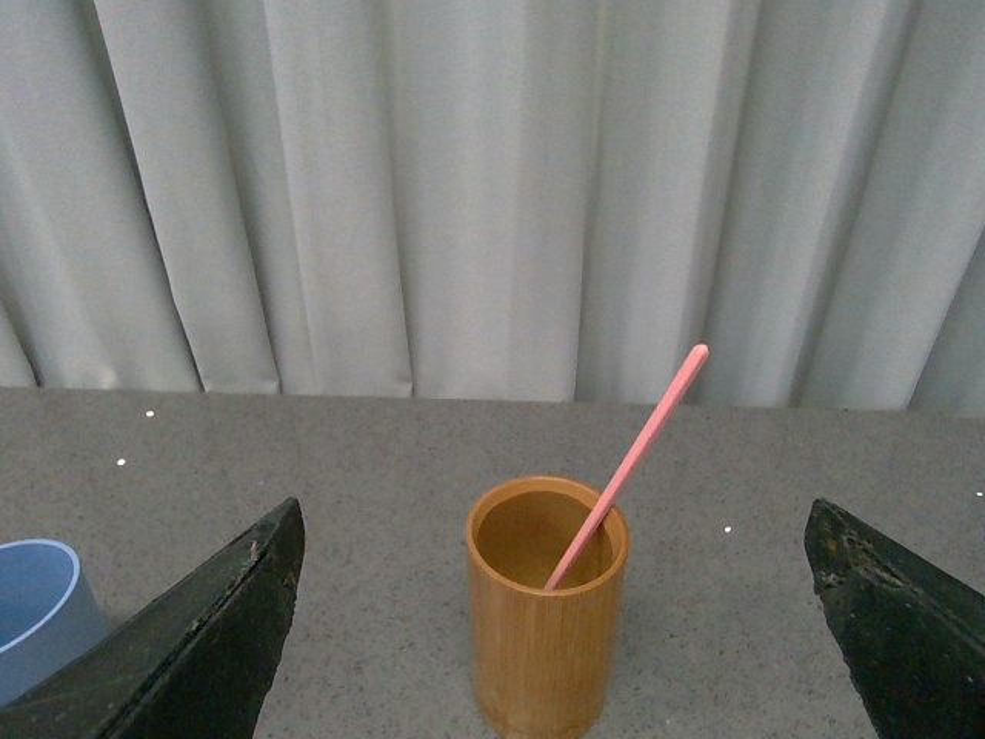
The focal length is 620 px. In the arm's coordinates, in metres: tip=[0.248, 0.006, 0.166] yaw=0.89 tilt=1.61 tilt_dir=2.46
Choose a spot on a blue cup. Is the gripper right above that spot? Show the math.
Blue cup: pixel (53, 622)
Going straight down, the gripper lands: below the image
Error right in the image ≈ -0.222 m
Error up in the image ≈ 0.121 m
Image right, in the arm's axes = (cos(yaw), sin(yaw)) = (cos(0.89), sin(0.89)) = (0.629, 0.777)
Image up, in the arm's axes = (-sin(yaw), cos(yaw)) = (-0.777, 0.629)
Move = error right × image right + error up × image up = -0.222 × (0.629, 0.777) + 0.121 × (-0.777, 0.629) = (-0.234, -0.096) m
Target = tip + move = (0.248, 0.006) + (-0.234, -0.096) = (0.014, -0.090) m
Distance to move = √((-0.234)² + (-0.096)²) = 0.253 m
Lined up (within 0.02 m)? 0.253 ≥ 0.02, so no
